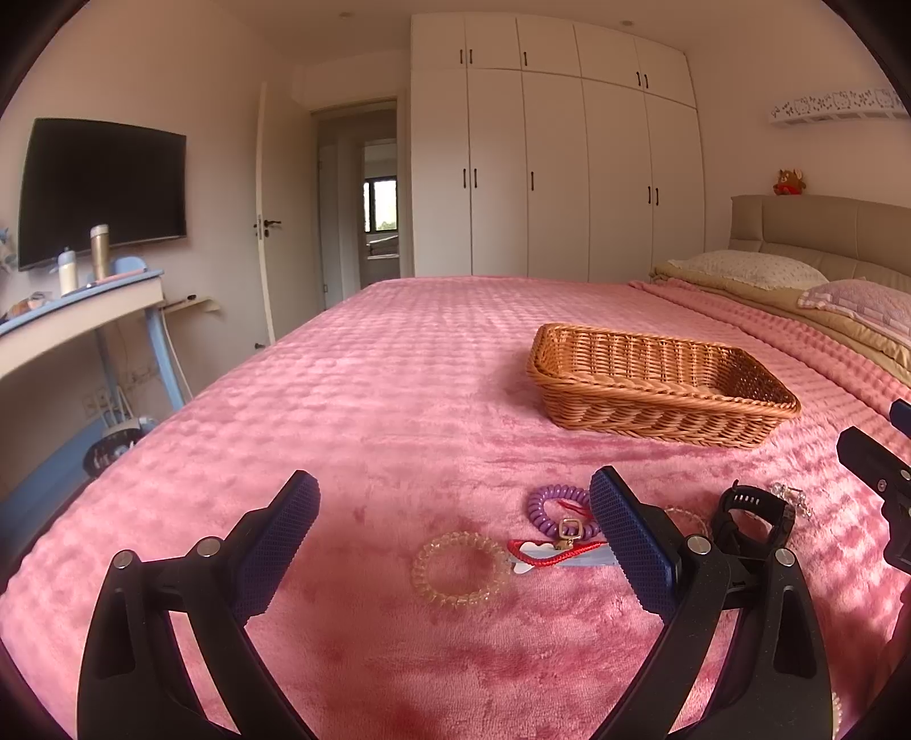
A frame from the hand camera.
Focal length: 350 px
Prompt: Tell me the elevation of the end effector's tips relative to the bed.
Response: around 82 mm

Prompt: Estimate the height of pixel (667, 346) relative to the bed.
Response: around 47 mm

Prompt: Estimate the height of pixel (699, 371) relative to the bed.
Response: around 23 mm

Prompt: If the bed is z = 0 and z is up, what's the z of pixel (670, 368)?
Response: around 23 mm

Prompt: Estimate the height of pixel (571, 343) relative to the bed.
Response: around 38 mm

